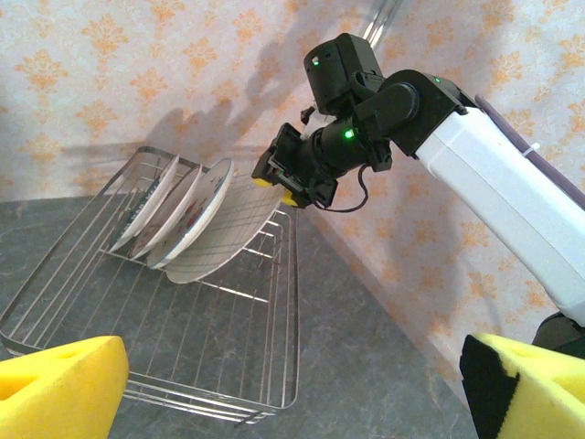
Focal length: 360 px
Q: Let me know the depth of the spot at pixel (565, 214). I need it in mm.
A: 256
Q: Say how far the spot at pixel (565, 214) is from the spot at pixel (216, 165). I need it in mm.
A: 476
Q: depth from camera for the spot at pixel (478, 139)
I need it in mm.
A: 281
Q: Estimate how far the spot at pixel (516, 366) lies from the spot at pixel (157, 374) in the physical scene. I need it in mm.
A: 480
